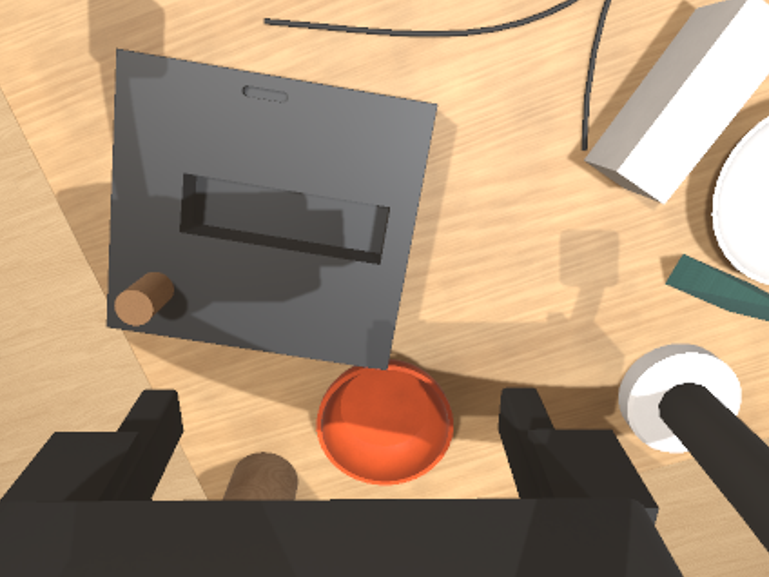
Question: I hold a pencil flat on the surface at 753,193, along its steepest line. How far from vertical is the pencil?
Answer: 90 degrees

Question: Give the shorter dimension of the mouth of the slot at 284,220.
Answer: 3.9 centimeters

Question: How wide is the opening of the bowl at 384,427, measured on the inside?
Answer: 10.0 centimeters

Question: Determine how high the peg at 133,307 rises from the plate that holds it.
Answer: 3.5 centimeters

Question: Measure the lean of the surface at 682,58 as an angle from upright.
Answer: 0 degrees

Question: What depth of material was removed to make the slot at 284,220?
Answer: 2.7 centimeters

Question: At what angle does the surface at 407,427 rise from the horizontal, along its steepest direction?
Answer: 1 degree

